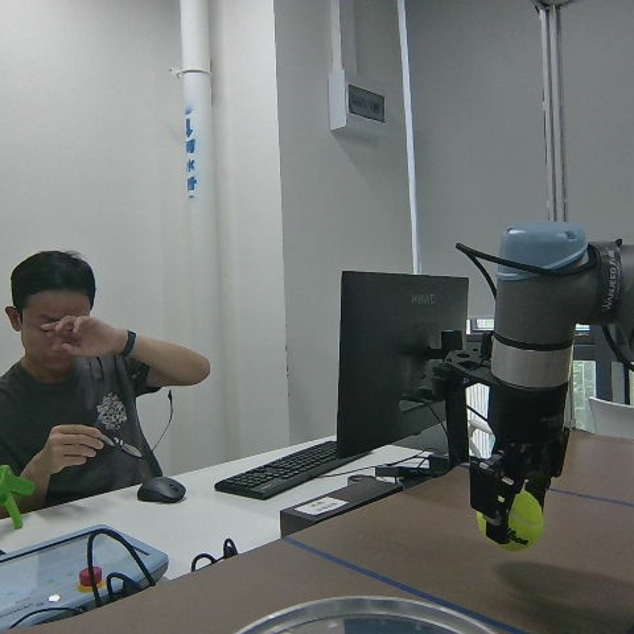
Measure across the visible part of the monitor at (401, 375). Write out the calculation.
Real size ≈ 31.9 cm
Endpoints: (399, 440), (405, 274)
Size in pixels = √((405 - 399)² + (440 - 274)²) = 166 px
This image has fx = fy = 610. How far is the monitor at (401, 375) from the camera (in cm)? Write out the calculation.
Depth = focal length · real size / size in pixels = 610 · 31.9 / 166 = 117.2 cm
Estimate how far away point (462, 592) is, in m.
0.61
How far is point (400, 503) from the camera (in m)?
0.88
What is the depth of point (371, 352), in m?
1.08
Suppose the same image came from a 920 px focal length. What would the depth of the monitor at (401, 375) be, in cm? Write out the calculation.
Depth = focal length · real size / size in pixels = 920 · 31.9 / 166 = 176.8 cm
